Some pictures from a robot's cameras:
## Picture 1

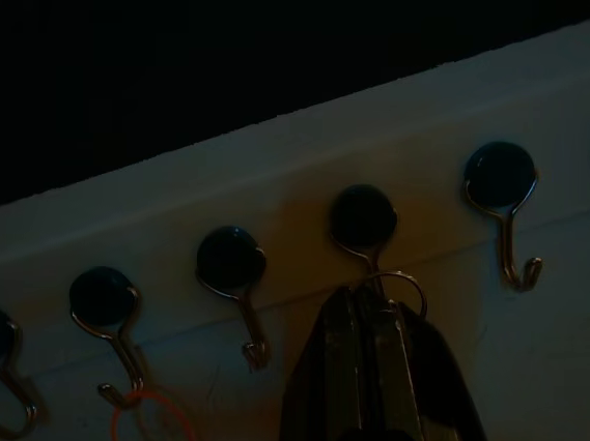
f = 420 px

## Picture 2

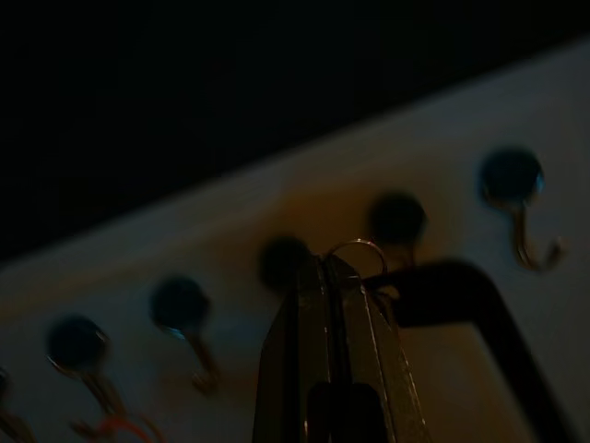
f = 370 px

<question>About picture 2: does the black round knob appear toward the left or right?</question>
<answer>right</answer>
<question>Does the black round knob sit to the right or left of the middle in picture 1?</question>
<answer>left</answer>
